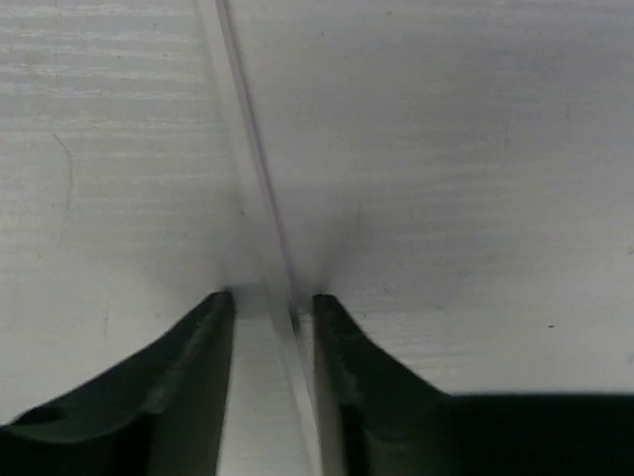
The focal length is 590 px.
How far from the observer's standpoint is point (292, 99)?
0.414 feet

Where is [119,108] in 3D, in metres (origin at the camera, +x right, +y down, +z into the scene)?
(-0.042, -0.028, 0.124)

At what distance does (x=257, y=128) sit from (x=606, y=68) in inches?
3.02

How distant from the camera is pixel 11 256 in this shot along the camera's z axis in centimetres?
13.7

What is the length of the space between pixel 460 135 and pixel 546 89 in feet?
0.067

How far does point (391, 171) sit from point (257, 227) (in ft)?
0.111

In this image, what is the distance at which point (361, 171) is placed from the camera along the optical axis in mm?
135

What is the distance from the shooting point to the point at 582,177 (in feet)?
0.459

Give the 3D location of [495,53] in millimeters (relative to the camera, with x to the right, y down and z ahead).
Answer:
(38, -39, 125)

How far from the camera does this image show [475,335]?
158 millimetres

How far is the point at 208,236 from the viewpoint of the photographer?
5.47 inches

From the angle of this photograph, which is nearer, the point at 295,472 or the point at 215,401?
the point at 215,401

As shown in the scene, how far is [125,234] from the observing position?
137 millimetres

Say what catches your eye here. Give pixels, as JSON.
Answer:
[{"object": "clear slim utensil", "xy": [223, 65]}]

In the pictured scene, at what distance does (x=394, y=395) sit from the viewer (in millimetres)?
81

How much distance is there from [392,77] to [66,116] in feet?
0.231

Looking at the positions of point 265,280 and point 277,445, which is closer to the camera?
point 265,280

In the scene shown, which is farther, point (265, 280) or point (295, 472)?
point (295, 472)
